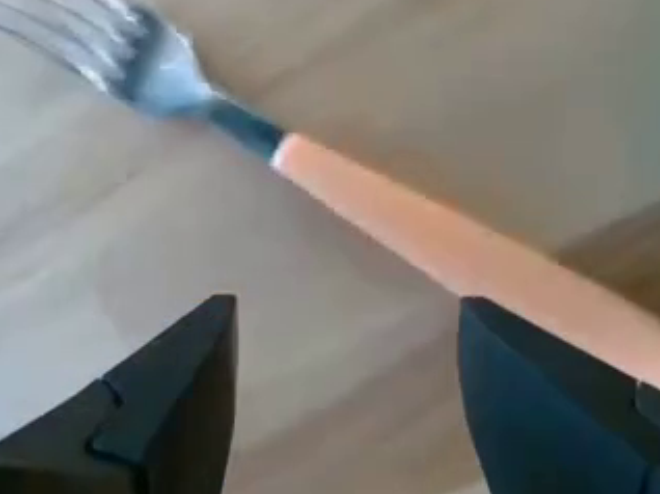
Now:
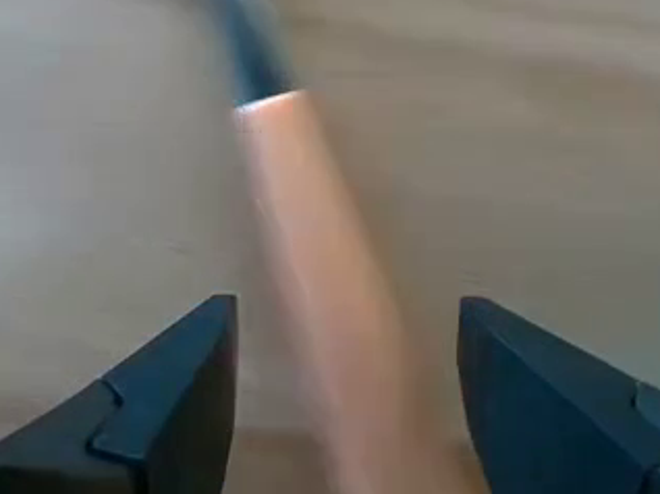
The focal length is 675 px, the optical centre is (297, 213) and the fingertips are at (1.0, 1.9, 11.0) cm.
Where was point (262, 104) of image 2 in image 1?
[282, 154]
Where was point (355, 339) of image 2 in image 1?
[461, 246]
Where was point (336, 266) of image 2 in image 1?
[403, 211]
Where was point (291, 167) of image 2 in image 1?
[328, 175]
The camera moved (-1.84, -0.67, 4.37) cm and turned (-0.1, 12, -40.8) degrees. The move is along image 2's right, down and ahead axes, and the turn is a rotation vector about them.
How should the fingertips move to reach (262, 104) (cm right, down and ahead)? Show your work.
Same point in image 1: (282, 154)
Lens distortion: small
Without the rotation = (282, 154) rotated by (0.1, -12, 40.8) degrees = (194, 107)
Shift in x = 194 − 262 = -68 px
Pixels from centre = 194 − 297 = -103 px
Depth = (focal length × move right − pixels from centre × move ahead) ÷ shift = (675 × (-1.84) − (-103) × 4.37) ÷ (-68) = (-1242 − (-450.11)) ÷ (-68) = -791.89 ÷ (-68) = 11.6 cm
Right of the camera = (x − centre x) × depth ÷ focal length = (262 − 297) × 11.6 ÷ 675 = -0.6 cm
Down from the camera = (y − centre y) × depth ÷ focal length = (104 − 213) × 11.6 ÷ 675 = -1.9 cm
Offset = (right, down, depth) − fingertips = (-0.6, -1.9, 11.6) − (1.0, 1.9, 11.0) = (-1.6, -3.8, 0.6) cm
Between the fingers? no
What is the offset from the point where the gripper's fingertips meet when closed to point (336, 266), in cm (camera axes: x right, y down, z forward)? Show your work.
Same point in image 1: (403, 211)
Lens distortion: small
Without the rotation = (403, 211) rotated by (0.1, -12, 40.8) degrees = (249, 231)
Shift in x = 249 − 336 = -87 px
Pixels from centre = 249 − 297 = -48 px
Depth = (focal length × move right − pixels from centre × move ahead) ÷ shift = (675 × (-1.84) − (-48) × 4.37) ÷ (-87) = (-1242 − (-209.76)) ÷ (-87) = -1032.24 ÷ (-87) = 11.9 cm
Right of the camera = (x − centre x) × depth ÷ focal length = (336 − 297) × 11.9 ÷ 675 = 0.7 cm
Down from the camera = (y − centre y) × depth ÷ focal length = (266 − 213) × 11.9 ÷ 675 = 0.9 cm
Offset = (right, down, depth) − fingertips = (0.7, 0.9, 11.9) − (1.0, 1.9, 11.0) = (-0.3, -1.0, 0.9) cm
Between the fingers? maybe
